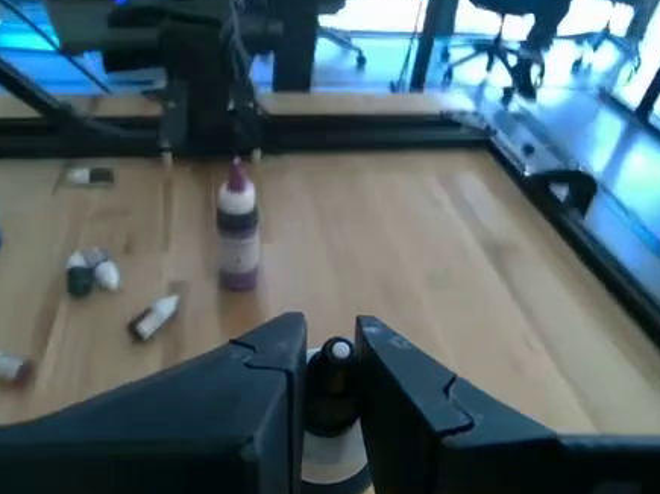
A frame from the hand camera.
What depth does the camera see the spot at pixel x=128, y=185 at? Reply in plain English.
Somewhere near 21.1 inches.

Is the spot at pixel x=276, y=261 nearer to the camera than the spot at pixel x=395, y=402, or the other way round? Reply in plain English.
The spot at pixel x=395, y=402 is the nearer one.

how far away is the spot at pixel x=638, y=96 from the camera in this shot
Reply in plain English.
It's 128.6 inches away.

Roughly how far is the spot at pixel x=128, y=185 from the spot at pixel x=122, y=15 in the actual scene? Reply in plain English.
Best guess: 14.7 inches.

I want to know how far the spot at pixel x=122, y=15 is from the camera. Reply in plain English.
29.3 inches or so.

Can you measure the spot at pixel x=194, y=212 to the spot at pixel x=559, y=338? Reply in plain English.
Roughly 14.3 inches.

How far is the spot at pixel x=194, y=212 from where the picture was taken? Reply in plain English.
The depth is 20.1 inches.

